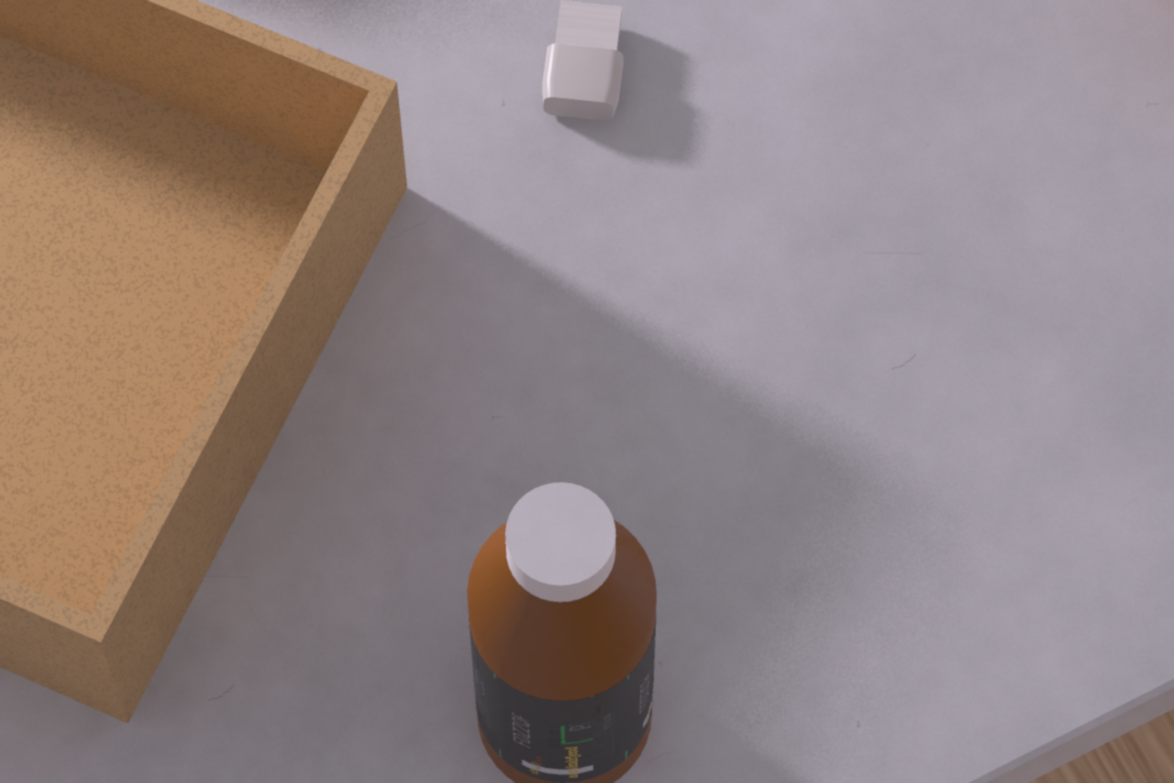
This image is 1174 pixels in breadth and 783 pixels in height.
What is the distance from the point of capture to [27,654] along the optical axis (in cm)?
123.4

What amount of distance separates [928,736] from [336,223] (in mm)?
240

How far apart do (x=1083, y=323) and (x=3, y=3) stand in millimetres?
362

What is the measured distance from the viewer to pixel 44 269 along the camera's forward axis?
4.304 feet

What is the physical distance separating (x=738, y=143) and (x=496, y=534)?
22.5cm

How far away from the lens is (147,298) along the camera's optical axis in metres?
1.308

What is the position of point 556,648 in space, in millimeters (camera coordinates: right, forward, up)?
(-9, 1137, -71)

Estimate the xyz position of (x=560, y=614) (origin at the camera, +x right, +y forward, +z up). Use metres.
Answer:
(-0.007, 1.128, -0.062)

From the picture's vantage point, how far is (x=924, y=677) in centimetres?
126.1

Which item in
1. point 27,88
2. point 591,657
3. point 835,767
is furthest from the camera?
point 27,88

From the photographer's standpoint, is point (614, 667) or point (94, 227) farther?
point (94, 227)

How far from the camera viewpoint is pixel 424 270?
1315 millimetres

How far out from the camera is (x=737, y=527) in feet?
4.200

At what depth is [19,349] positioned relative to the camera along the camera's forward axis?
1.301 m

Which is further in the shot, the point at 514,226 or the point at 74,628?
the point at 514,226

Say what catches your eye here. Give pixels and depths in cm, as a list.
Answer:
- bottle (562, 640): 113.5 cm

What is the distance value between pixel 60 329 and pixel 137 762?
0.480 ft

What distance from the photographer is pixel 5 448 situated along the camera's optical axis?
1288 mm
